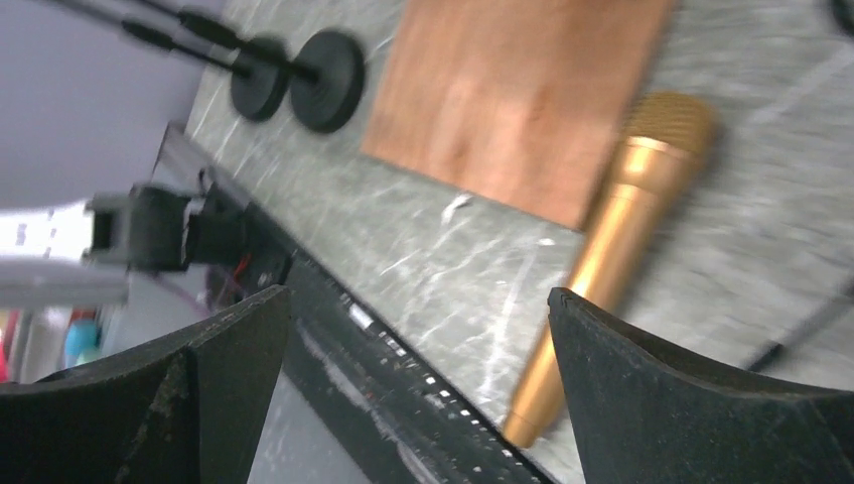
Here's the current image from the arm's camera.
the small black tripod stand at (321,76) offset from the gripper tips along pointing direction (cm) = 33.3
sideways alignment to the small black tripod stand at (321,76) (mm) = left by 111
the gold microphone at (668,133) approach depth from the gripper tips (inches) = 4.3
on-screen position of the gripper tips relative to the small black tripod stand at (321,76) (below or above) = below
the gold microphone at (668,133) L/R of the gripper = right
